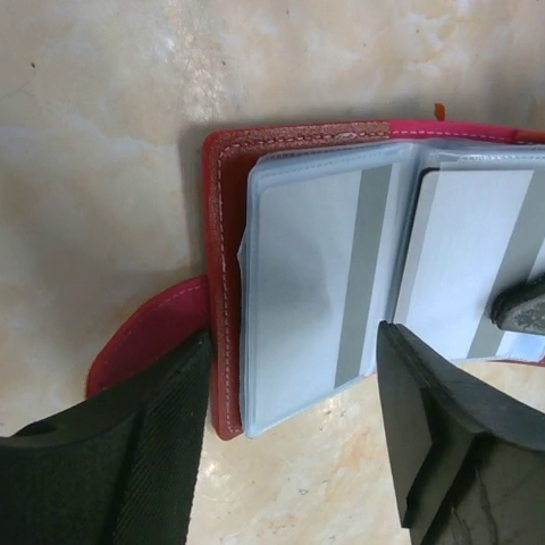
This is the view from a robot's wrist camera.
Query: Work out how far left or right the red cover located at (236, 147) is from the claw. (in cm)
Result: 1.6 cm to the left.
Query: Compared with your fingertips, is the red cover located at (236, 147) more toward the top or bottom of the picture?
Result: Top.
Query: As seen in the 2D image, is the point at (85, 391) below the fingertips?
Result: Yes.
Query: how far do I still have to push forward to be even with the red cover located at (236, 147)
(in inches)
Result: 1.0 in.
